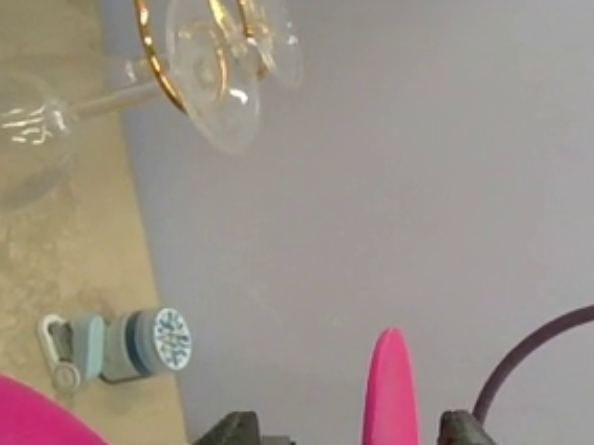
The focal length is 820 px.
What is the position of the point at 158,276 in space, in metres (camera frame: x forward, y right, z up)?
(0.940, -0.153, -0.062)

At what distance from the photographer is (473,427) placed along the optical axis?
0.126 m

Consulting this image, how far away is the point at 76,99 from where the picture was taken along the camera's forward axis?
0.377 meters

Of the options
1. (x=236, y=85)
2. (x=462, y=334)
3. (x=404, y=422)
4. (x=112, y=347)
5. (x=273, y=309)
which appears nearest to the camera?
(x=404, y=422)

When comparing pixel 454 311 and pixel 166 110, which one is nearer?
pixel 454 311

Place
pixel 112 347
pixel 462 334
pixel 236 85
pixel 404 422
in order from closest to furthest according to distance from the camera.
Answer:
pixel 404 422, pixel 236 85, pixel 112 347, pixel 462 334

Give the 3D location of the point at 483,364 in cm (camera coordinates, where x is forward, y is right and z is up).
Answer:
(81.6, 19.2, -14.6)

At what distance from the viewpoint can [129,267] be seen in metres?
0.864

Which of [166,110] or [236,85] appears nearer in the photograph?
[236,85]

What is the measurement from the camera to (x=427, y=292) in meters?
0.835

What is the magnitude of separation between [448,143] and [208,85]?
52.8 centimetres

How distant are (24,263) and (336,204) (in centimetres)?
31.4

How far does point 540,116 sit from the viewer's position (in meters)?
0.801

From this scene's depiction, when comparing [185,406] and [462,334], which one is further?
[185,406]

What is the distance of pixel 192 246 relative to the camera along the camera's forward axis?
3.042 feet

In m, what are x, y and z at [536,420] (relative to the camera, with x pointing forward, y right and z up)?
(0.799, 0.244, -0.202)

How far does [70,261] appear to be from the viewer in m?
0.779

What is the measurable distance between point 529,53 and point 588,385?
0.336m

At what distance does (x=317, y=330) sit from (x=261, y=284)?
0.081 meters

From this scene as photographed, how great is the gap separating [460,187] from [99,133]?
14.71 inches

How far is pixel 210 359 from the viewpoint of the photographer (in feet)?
3.016

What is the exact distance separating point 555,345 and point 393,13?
37.7 cm

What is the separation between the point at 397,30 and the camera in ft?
2.790
